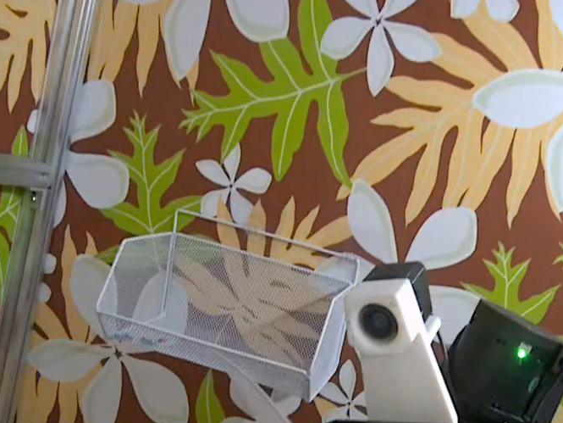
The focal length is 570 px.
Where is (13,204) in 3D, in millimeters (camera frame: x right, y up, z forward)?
(-352, -1, 837)

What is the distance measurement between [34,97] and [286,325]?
1.404ft

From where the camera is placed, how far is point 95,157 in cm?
85.1

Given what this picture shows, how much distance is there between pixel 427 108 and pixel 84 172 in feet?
1.570

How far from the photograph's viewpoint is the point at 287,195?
757 mm

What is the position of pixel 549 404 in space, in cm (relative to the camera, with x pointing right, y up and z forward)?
(16.9, -11.3, 32.4)

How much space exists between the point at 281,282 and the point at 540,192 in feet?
1.123

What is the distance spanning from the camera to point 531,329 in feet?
1.088

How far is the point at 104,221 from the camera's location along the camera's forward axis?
84.6cm

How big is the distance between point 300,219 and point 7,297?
0.436 m

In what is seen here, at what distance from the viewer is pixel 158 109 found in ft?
2.688

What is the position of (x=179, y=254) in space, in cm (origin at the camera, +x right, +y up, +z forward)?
(-13.3, -6.1, 80.5)

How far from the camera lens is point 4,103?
0.784 m

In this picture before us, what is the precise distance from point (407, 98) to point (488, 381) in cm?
44.3

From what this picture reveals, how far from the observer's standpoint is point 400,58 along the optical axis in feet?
2.337

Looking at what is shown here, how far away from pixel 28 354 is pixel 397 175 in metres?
0.600

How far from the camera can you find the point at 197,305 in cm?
79.9

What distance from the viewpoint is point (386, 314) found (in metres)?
0.275
